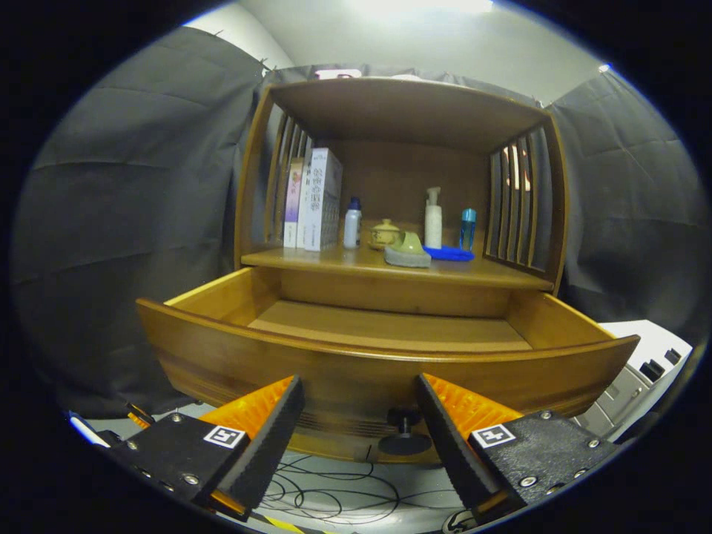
<question>What's the length of the vector from the surface at column 420, row 311 to the surface at column 505, row 390?
Options: 53.3cm | 32.4cm</question>
<answer>32.4cm</answer>
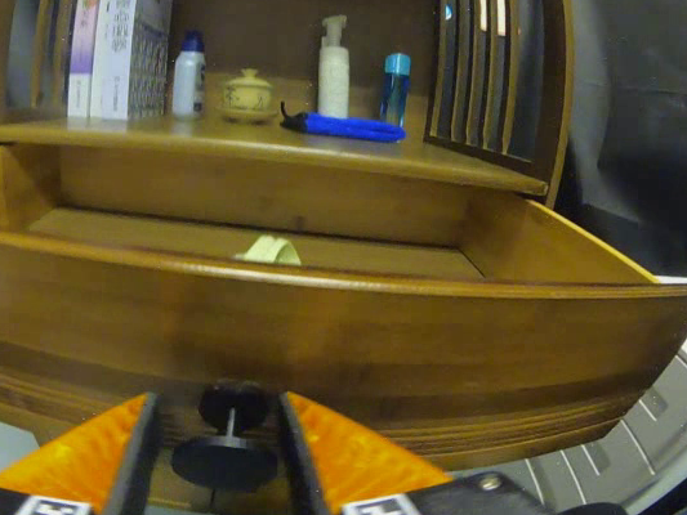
<question>What's the length of the vector from the surface at column 396, row 453 to the surface at column 398, row 18?
Options: 282.2cm | 34.7cm | 140.3cm | 69.8cm</question>
<answer>69.8cm</answer>
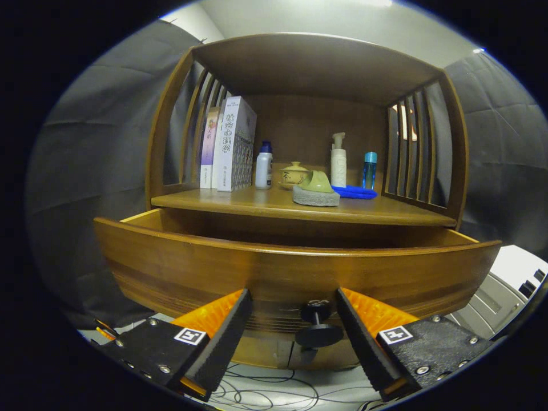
<question>What's the length of the vector from the white pump bottle @ column 338, row 162 to the blue cloth @ column 355, row 192?
Options: 6.2cm | 11.5cm</question>
<answer>11.5cm</answer>
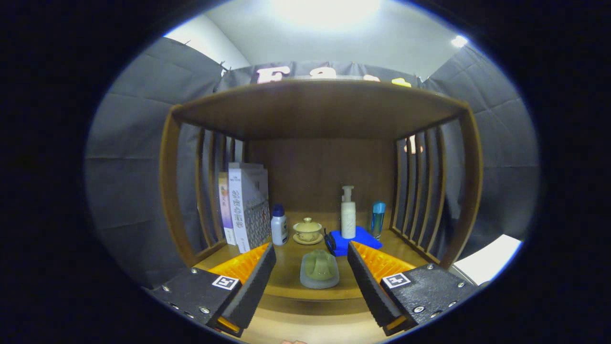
<question>What's the length of the vector from the blue bottle @ column 377, row 219 to the yellow lidded cup @ column 307, row 230?
Options: 31.6cm | 49.7cm | 20.1cm | 12.8cm</question>
<answer>20.1cm</answer>
